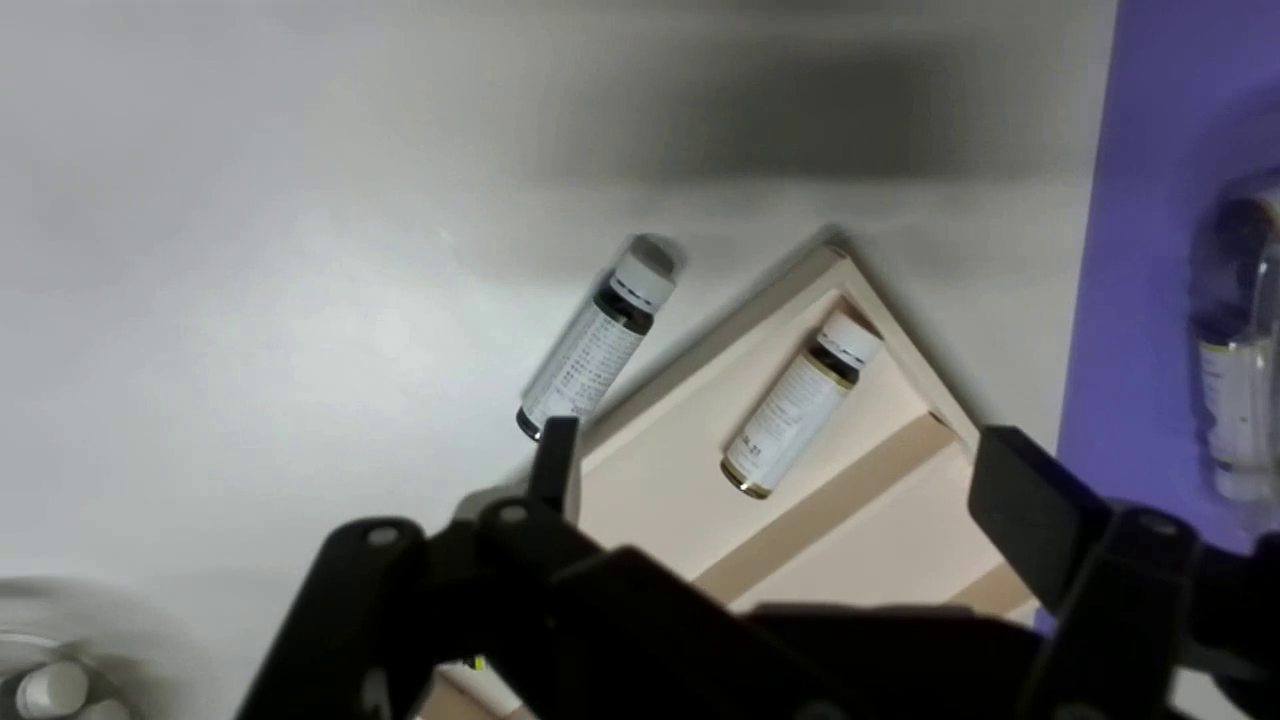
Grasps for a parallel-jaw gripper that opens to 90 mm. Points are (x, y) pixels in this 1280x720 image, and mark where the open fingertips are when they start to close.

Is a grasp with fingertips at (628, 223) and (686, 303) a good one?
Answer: Yes

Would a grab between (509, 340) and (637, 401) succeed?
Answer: No

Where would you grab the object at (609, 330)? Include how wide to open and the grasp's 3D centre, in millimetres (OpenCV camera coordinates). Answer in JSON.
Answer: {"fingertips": [[509, 341], [697, 312]], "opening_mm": 72, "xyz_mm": [-16, -14, 278]}

